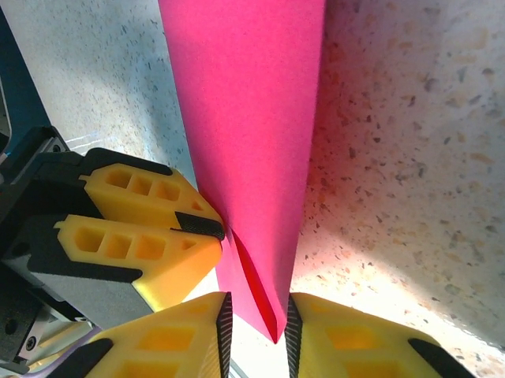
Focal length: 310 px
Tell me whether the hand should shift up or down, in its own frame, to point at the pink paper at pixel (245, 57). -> up
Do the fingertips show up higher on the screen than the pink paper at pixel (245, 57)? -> no
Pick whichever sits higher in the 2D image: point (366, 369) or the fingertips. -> the fingertips
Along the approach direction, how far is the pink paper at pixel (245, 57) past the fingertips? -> 3.7 centimeters
